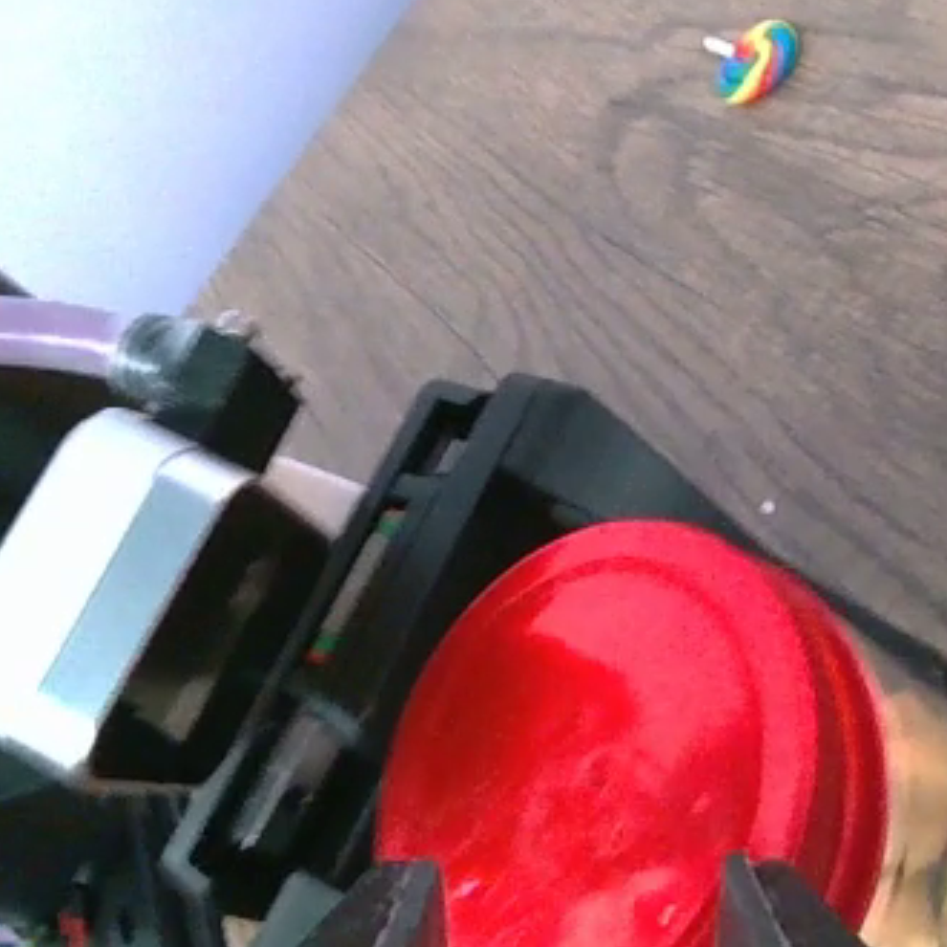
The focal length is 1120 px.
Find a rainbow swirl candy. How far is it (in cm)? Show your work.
Location: (767, 50)
Edge pixels: (723, 97), (794, 26)
Apparent size = √((794 − 723)² + (97 − 26)²) = 100 px
Actual size ≈ 2.9 cm
Distance from the camera = focal length × actual size / apparent size = 1120 × 2.9 / 100 = 32.5 cm
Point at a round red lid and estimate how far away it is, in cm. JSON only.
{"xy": [606, 736], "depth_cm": 13.0}
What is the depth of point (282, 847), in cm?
19.3
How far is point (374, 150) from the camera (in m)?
0.506
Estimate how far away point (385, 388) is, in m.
0.420
